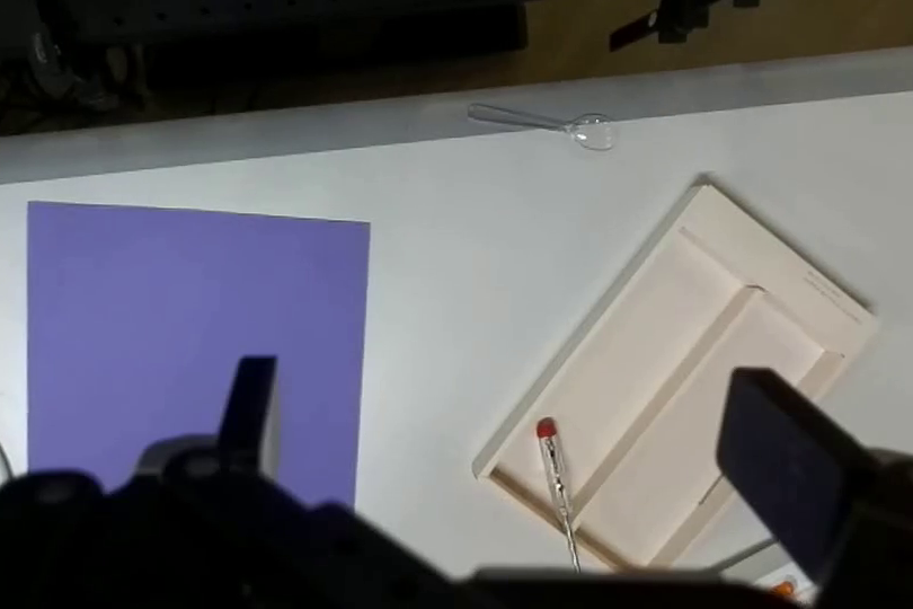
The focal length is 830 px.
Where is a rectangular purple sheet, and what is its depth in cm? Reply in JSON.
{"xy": [173, 291], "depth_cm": 63.8}
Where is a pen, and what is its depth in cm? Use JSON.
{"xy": [549, 440], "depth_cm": 67.3}
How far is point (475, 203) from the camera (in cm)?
64.5
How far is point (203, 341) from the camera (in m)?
0.646
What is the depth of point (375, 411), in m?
0.666
